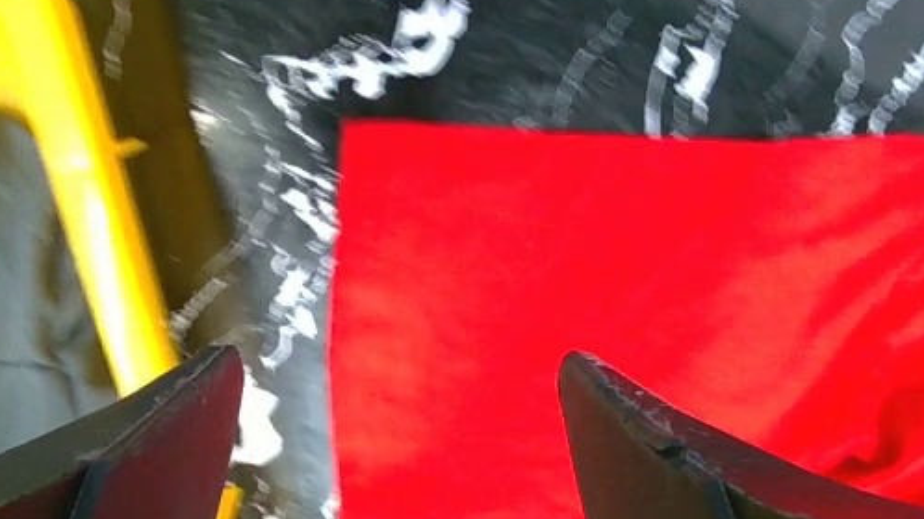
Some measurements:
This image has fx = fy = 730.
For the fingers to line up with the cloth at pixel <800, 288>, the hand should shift 14.4 centimetres to the right.
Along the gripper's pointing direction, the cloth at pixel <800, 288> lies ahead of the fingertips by 8.5 centimetres.
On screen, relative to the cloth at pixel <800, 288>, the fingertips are lower.
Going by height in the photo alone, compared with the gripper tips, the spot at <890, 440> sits lower.
